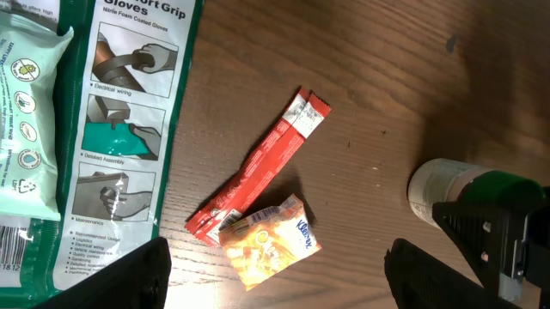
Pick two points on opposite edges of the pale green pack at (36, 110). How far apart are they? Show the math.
Physical size ≈ 12.3 cm
Opposite edges: (36, 23), (36, 217)
Size in pixels = 217 - 23 = 194 px
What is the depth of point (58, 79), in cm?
18.2
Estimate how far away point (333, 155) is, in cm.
25.9
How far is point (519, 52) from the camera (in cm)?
29.7
